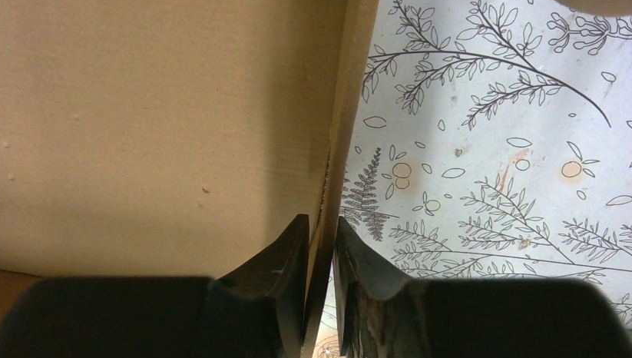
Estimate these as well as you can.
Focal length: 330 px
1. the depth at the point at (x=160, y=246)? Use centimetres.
Estimated at 18.6 cm.
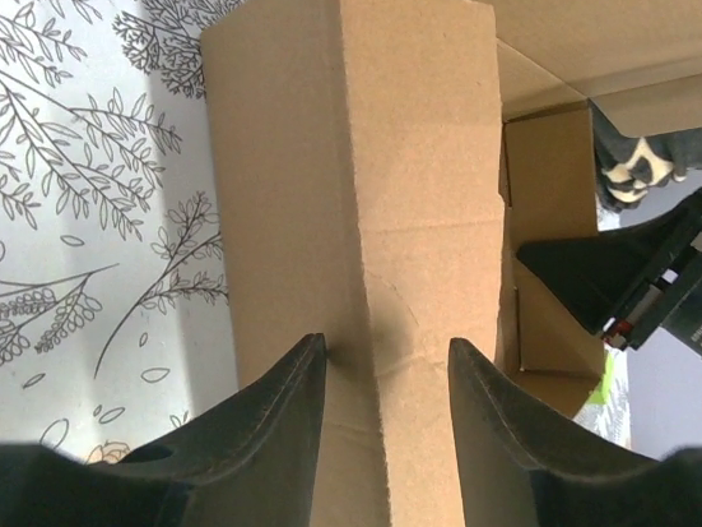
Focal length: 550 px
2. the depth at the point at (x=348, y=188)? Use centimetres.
Estimated at 13.9 cm.
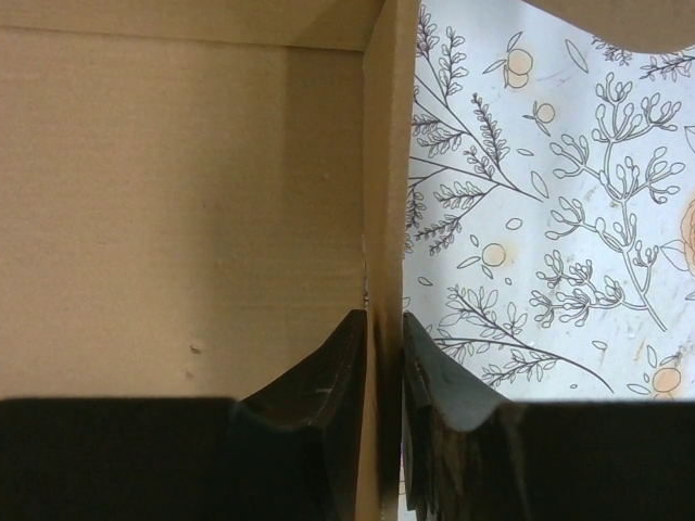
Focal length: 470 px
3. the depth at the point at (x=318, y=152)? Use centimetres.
Estimated at 16.3 cm.
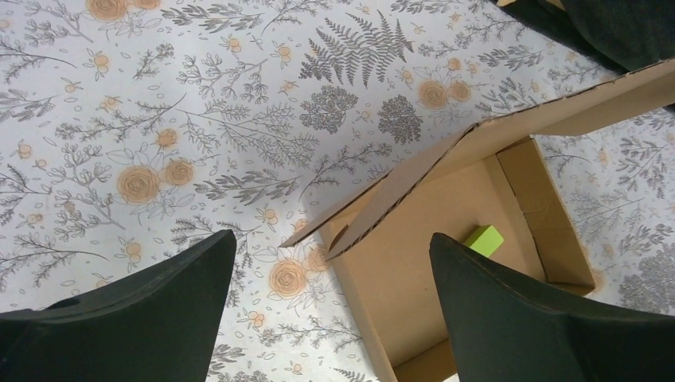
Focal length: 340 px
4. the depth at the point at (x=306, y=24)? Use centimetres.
Estimated at 41.6 cm.
